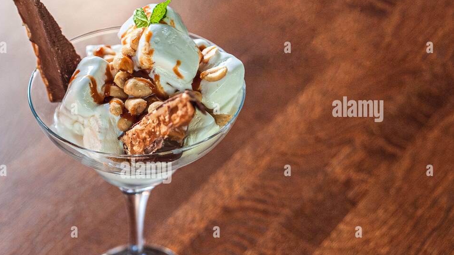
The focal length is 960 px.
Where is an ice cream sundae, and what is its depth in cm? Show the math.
Position in the image: (135, 82)
Endpoints: (37, 62), (239, 102)
Size in pixels = √((239 - 37)² + (102 - 62)²) = 206 px
Real size ≈ 10.0 cm
Depth = focal length × real size / size in pixels = 960 × 10.0 / 206 = 46.6 cm
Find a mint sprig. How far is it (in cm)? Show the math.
Position in the image: (154, 15)
Endpoints: (133, 22), (170, 1)
Size in pixels = √((170 - 133)² + (22 - 1)²) = 43 px
Real size ≈ 2.1 cm
Depth = focal length × real size / size in pixels = 960 × 2.1 / 43 = 46.9 cm
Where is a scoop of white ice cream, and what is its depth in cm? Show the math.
Position in the image: (88, 109)
Endpoints: (84, 57), (94, 150)
Size in pixels = √((94 - 84)² + (150 - 57)²) = 94 px
Real size ≈ 4.5 cm
Depth = focal length × real size / size in pixels = 960 × 4.5 / 94 = 46.0 cm
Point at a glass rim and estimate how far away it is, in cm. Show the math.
Position in the image: (115, 154)
Endpoints: (29, 101), (226, 129)
Size in pixels = √((226 - 29)² + (129 - 101)²) = 199 px
Real size ≈ 9.6 cm
Depth = focal length × real size / size in pixels = 960 × 9.6 / 199 = 46.3 cm
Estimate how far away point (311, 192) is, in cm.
58.7
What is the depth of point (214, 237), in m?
0.571
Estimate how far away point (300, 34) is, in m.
0.698
